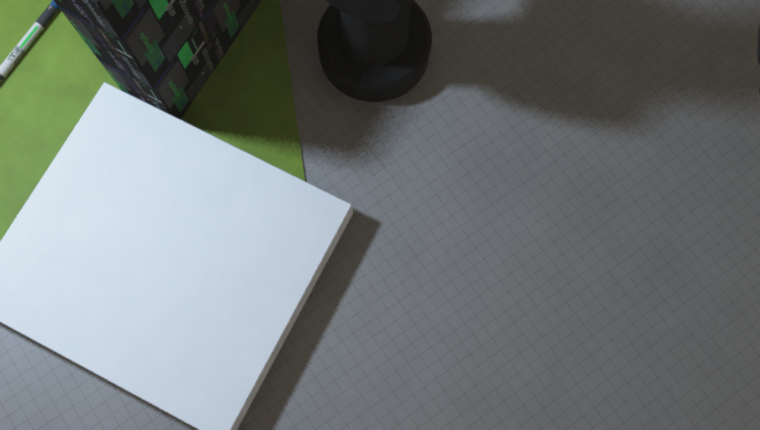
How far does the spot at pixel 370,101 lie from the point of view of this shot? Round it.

The depth is 0.73m.

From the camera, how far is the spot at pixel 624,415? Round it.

0.67m from the camera.

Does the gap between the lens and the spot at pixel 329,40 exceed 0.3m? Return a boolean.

true

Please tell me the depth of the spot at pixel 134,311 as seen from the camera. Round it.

Somewhere near 0.65m.

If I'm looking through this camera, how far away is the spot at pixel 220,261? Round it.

Close to 0.66m.

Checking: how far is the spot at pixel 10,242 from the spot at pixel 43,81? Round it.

approx 0.17m

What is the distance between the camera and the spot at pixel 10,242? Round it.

Around 0.67m.

